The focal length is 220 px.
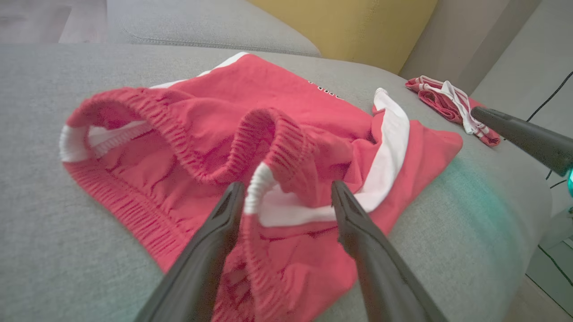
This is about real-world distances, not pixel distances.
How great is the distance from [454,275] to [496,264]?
0.06 metres

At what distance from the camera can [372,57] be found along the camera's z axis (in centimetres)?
70.0

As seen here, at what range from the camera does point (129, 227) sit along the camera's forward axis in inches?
4.11

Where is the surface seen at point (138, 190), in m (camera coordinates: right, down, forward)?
(-0.082, 0.011, 0.120)

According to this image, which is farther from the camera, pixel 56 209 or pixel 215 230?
pixel 56 209

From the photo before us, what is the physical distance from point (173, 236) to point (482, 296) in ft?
0.71

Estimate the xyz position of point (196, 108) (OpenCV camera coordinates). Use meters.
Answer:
(-0.051, -0.036, 0.123)

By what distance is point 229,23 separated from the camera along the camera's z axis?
0.55 meters

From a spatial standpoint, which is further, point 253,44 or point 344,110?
point 253,44

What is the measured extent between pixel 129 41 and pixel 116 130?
1.495 ft

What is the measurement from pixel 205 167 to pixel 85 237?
6.4 cm

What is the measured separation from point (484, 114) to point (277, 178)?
0.677ft

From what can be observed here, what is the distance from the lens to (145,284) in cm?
9.6

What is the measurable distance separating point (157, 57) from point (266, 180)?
0.842 feet

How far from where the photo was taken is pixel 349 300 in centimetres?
12.1

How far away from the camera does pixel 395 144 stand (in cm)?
17.3

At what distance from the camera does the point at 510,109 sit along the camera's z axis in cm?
78.4

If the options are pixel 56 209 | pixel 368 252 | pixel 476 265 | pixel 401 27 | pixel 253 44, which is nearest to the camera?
pixel 368 252

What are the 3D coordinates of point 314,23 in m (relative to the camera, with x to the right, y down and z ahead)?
(0.098, -0.514, 0.746)

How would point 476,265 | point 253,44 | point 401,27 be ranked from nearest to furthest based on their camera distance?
point 476,265 < point 253,44 < point 401,27

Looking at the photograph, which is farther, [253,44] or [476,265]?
[253,44]

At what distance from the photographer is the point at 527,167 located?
1.094 feet

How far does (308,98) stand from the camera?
224mm
